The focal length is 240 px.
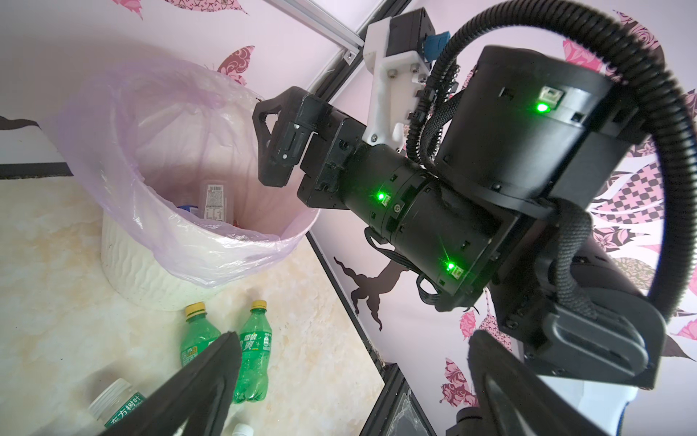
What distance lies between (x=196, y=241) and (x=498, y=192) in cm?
25.9

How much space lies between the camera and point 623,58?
0.086 meters

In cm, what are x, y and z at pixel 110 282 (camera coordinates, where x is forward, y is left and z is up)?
(38.6, 38.4, -11.2)

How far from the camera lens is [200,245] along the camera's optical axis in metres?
0.243

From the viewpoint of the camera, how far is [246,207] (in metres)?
0.526

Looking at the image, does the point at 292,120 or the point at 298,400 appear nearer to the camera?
the point at 292,120

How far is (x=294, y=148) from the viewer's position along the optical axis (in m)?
0.167

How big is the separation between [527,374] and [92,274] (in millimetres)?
561

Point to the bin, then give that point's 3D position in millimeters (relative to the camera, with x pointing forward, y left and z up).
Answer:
(151, 271), at (313, 260, -78)

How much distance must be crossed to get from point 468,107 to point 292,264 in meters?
0.612

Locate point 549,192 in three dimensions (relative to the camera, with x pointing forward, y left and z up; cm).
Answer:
(11.1, -9.0, 0.6)

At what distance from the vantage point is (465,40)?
0.122 metres

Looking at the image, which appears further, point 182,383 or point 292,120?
point 292,120

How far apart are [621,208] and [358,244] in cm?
55.9

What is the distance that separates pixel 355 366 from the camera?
637 mm

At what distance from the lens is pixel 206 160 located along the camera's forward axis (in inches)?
18.25

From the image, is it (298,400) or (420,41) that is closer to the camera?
(420,41)

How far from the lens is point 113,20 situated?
1.108 ft
